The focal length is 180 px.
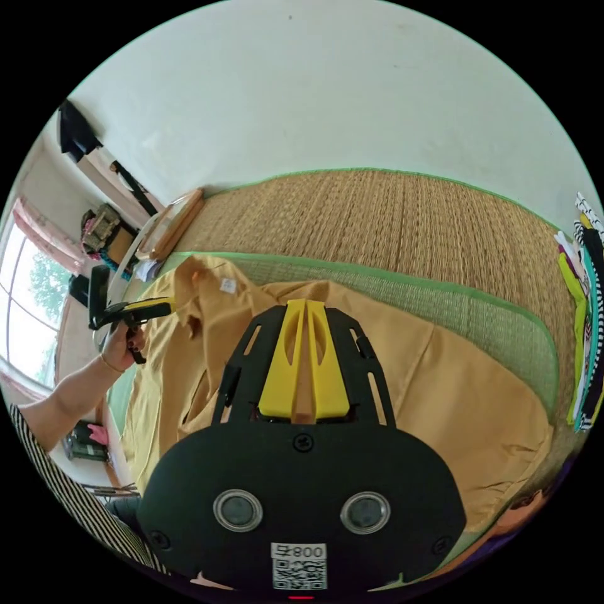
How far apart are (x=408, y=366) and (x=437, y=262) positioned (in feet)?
0.53

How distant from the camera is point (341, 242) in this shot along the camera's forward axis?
0.29 m

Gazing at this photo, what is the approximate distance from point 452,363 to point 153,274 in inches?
33.85

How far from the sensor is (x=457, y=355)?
156mm

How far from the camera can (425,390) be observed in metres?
0.16

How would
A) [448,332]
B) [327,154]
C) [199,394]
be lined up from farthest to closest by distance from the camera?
[327,154], [199,394], [448,332]

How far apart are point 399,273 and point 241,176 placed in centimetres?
59.5

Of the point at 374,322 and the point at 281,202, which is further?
the point at 281,202

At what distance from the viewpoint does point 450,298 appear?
190 mm

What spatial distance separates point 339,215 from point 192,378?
413mm

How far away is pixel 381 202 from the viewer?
28.6cm

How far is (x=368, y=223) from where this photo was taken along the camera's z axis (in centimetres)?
28.0

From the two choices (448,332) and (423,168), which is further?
(423,168)

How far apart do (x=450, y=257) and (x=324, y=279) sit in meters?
0.20

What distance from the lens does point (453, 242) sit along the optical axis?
21.3cm

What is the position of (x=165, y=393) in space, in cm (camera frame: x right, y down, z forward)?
(-29.1, 18.2, 27.7)

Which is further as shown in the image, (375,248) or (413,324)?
(375,248)

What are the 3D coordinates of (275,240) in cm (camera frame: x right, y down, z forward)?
(-5.9, -13.7, 34.6)

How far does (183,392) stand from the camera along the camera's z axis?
274 millimetres

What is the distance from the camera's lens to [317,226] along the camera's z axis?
1.037ft

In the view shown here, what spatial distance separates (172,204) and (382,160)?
3.241ft

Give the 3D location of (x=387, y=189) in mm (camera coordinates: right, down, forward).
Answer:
(172, -242, 293)

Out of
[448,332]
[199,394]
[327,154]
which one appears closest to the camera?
[448,332]
